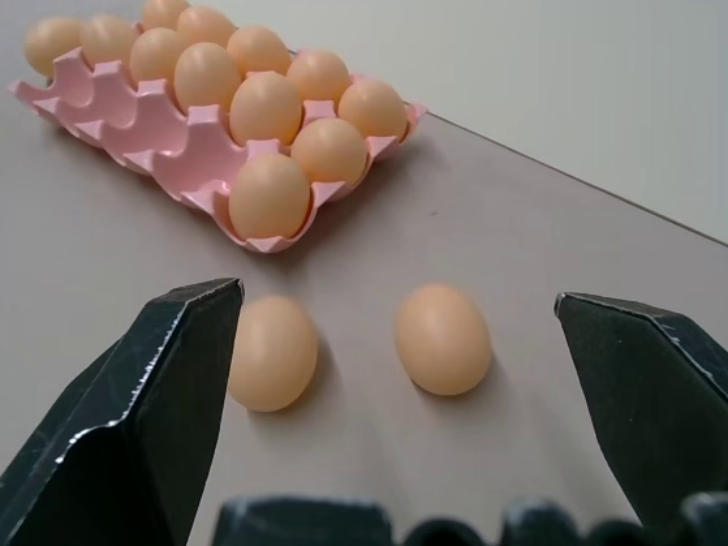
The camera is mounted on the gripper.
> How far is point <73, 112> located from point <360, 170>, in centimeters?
about 19.7 centimeters
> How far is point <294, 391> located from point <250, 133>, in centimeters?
about 15.3 centimeters
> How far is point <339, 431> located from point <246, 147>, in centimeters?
about 15.9 centimeters
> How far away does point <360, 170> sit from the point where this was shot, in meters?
about 0.262 meters
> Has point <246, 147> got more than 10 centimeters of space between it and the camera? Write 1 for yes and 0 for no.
1
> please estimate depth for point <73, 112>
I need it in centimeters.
about 32.1 centimeters
